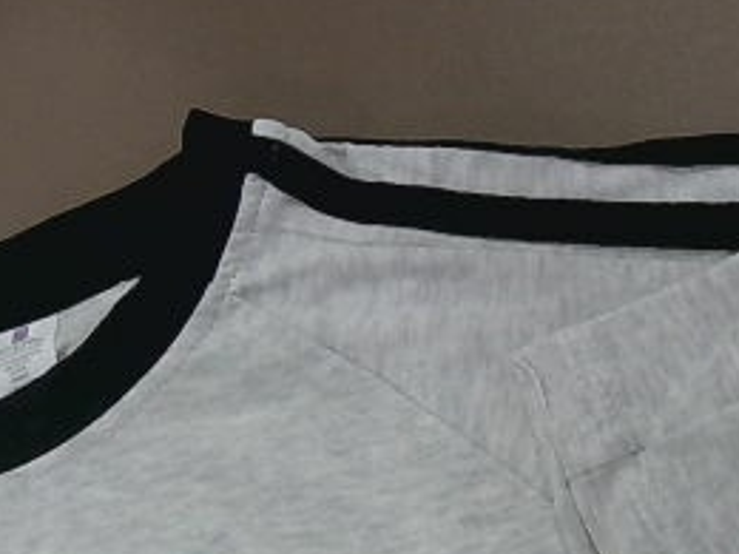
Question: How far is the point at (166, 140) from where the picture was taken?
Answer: Close to 383 mm.

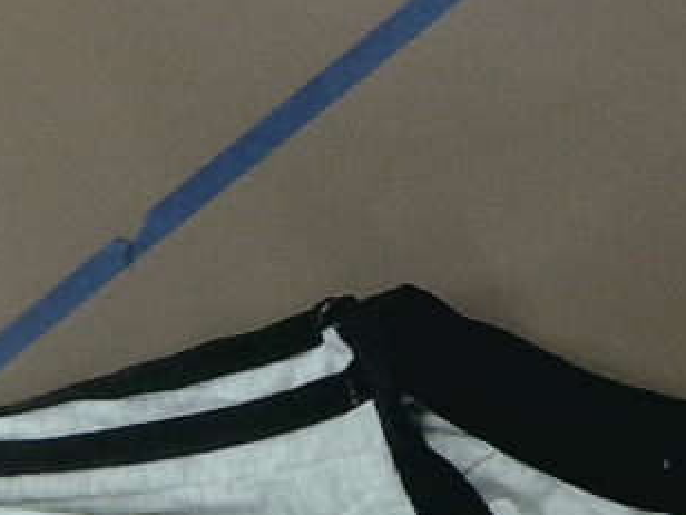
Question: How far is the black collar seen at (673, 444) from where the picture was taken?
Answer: Close to 250 mm.

